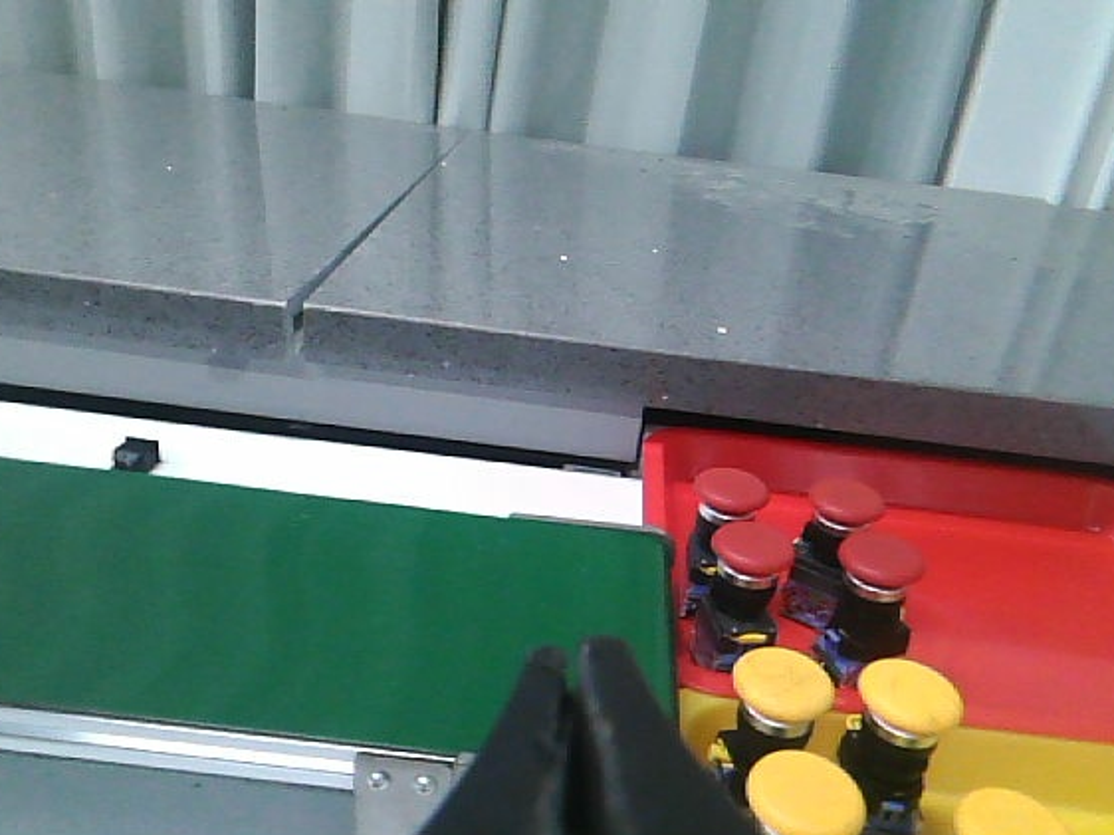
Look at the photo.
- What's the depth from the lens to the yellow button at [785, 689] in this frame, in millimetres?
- 362 mm
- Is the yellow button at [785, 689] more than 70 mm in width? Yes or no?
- no
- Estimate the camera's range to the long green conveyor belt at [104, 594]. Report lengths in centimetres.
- 38.3 cm
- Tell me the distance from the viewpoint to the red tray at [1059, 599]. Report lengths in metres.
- 0.563 m
